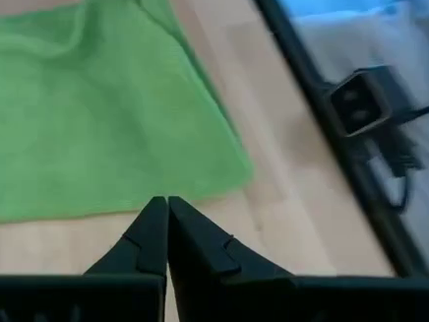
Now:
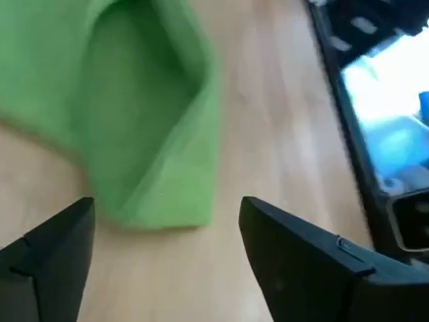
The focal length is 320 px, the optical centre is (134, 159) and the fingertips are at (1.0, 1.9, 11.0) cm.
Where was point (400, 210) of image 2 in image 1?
[336, 101]
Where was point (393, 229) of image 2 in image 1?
[336, 121]
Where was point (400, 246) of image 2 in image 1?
[344, 134]
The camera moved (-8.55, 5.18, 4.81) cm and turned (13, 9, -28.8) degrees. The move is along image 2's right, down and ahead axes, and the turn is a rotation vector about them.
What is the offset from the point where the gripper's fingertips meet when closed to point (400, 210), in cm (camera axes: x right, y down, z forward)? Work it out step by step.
In image 1: (336, 101)
Lens distortion: small
Corrected for the turn = (336, 101) rotated by (-13, -9, 28.8) degrees = (261, 259)
Parallax in x = 261 - 400 = -139 px
Pixels from centre = 261 - 134 = 127 px
Depth = (focal length × move right - pixels from centre × move ahead) / parallax = (320 × (-8.55) - 127 × 4.81) / (-139) = (-2736 - 610.87) / (-139) = -3346.87 / (-139) = 24.1 cm
Right of the camera ≈ 20.4 cm
Down from the camera ≈ 3.9 cm
From the fingertips = (right, down, depth) - fingertips = (20.4, 3.9, 24.1) - (1.0, 1.9, 11.0) = (19.4, 2.0, 13.1) cm
Is that point where the fingertips would close? no
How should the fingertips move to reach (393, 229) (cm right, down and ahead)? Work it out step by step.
In image 1: (336, 121)
Lens distortion: small
Corrected for the turn = (336, 121) rotated by (-13, -9, 28.8) degrees = (255, 277)
Parallax in x = 255 - 393 = -138 px
Pixels from centre = 255 - 134 = 121 px
Depth = (focal length × move right - pixels from centre × move ahead) / parallax = (320 × (-8.55) - 121 × 4.81) / (-138) = (-2736 - 582.01) / (-138) = -3318.01 / (-138) = 24.0 cm
Right of the camera ≈ 19.7 cm
Down from the camera ≈ 5.4 cm
From the fingertips = (right, down, depth) - fingertips = (19.7, 5.4, 24.0) - (1.0, 1.9, 11.0) = (18.7, 3.5, 13.0) cm
Is that point where the fingertips would close? no
